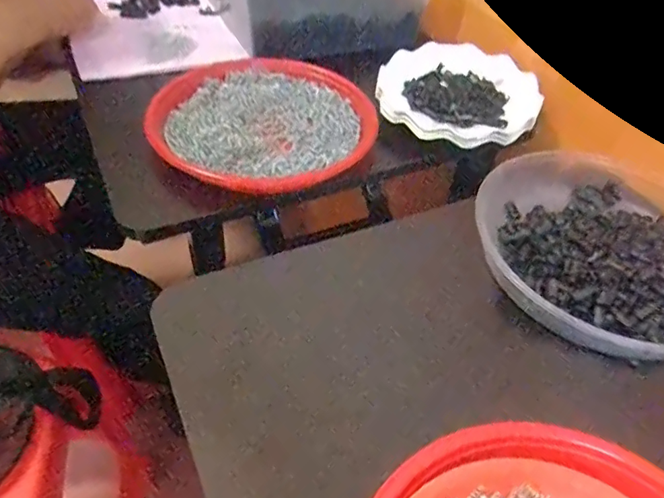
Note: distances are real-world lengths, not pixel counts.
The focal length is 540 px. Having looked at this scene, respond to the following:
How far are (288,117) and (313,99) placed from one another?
0.046 metres

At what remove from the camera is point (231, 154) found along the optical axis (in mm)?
556

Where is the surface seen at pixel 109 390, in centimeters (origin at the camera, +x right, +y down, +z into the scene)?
(-29.4, 18.7, 71.1)

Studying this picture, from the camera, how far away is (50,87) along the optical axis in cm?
75.6

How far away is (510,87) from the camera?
65.7 centimetres

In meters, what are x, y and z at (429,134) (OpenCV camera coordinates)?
(0.105, -0.123, 0.578)

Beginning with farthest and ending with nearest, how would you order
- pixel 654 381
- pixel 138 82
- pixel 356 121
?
1. pixel 138 82
2. pixel 356 121
3. pixel 654 381

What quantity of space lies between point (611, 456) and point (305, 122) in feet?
1.439

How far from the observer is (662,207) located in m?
0.539

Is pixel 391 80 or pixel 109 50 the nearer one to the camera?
pixel 391 80

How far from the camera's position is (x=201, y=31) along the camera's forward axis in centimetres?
79.2

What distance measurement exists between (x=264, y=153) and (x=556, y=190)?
30.0 cm

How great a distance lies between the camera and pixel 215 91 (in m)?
0.643

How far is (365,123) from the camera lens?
59.9 cm

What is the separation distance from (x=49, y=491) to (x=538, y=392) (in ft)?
1.755

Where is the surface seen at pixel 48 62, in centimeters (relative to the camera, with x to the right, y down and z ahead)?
(-38.3, -25.2, 72.7)

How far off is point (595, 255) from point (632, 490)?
195 mm

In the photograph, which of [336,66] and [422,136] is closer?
[422,136]

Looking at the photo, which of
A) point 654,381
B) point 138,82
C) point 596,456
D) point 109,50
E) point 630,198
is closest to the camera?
point 596,456

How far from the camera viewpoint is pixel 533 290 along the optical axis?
437 millimetres

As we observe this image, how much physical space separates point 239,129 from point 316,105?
4.05 inches

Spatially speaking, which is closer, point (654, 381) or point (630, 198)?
point (654, 381)

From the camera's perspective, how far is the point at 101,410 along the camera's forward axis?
2.319 ft
